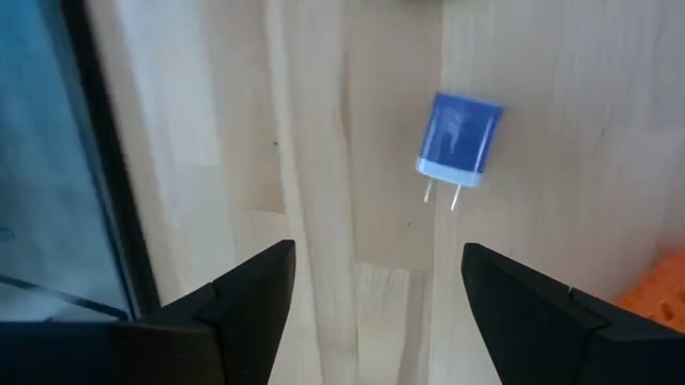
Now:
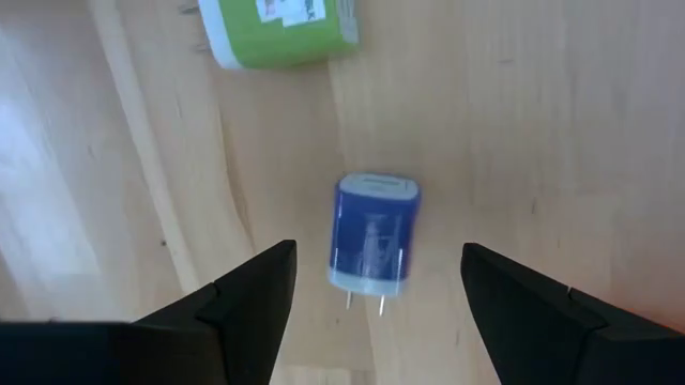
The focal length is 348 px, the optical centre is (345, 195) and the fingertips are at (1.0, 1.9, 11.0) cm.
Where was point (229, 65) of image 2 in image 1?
out of view
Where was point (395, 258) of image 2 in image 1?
[476, 151]
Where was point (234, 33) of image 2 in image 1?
out of view
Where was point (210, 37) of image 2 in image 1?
out of view
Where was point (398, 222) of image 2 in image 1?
[483, 123]
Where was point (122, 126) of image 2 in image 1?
[262, 44]
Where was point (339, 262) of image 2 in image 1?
[428, 152]
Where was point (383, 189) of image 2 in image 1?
[475, 98]
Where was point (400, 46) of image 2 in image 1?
out of view
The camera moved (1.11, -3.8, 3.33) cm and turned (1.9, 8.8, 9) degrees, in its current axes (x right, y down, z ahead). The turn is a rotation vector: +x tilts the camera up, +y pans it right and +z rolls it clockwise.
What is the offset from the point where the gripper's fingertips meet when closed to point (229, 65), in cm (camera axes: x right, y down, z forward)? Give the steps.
In image 1: out of view, so can't triangulate
Depth by eye ≈ 10.2 cm
Right of the camera = (x - centre x) * depth / focal length = (229 - 345) * 10.2 / 348 = -3.4 cm
Down from the camera = (y - centre y) * depth / focal length = (65 - 195) * 10.2 / 348 = -3.8 cm
From the fingertips = (right, down, depth) - fingertips = (-3.4, -3.8, 10.2) - (1.0, 1.9, 11.0) = (-4.4, -5.7, -0.8) cm
Between the fingers? no
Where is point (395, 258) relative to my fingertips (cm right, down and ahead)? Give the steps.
In image 1: (476, 151)
Lens distortion: small
Without the rotation = (476, 151) rotated by (-1.9, -8.8, -9) degrees = (411, 149)
Parallax in y = 149 - 258 = -109 px
Pixels from centre = 149 - 195 = -46 px
Depth = (focal length * move down - pixels from centre * move ahead) / parallax = (348 * (-3.8) - (-46) * 3.33) / (-109) = (-1322.4 - (-153.18)) / (-109) = -1169.22 / (-109) = 10.7 cm
Right of the camera = (x - centre x) * depth / focal length = (395 - 345) * 10.7 / 348 = 1.5 cm
Down from the camera = (y - centre y) * depth / focal length = (258 - 195) * 10.7 / 348 = 1.9 cm
From the fingertips = (right, down, depth) - fingertips = (1.5, 1.9, 10.7) - (1.0, 1.9, 11.0) = (0.5, 0.0, -0.3) cm
Between the fingers? yes
